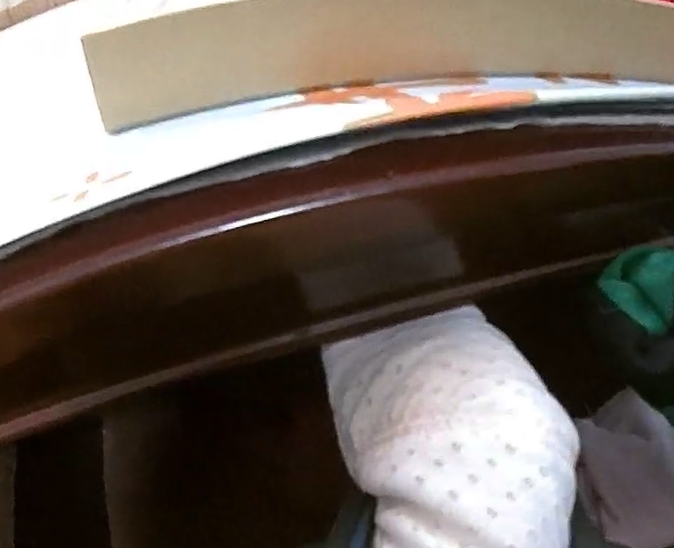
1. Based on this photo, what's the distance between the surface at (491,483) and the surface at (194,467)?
Somewhere around 0.173 meters.
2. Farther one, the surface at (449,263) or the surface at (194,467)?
That's the surface at (194,467).
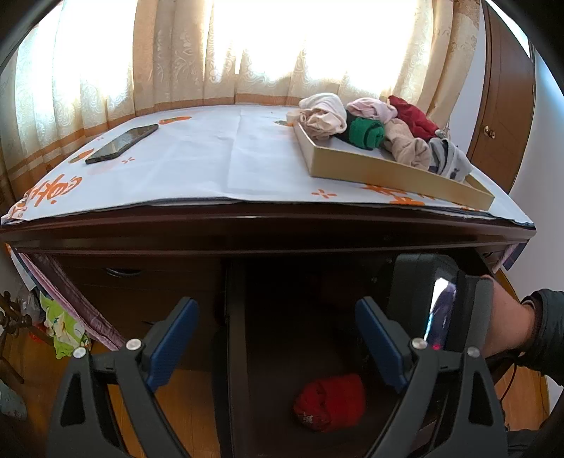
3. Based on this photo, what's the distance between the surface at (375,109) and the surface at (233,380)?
Somewhere around 0.355 meters.
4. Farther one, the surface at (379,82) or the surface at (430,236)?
That's the surface at (379,82).
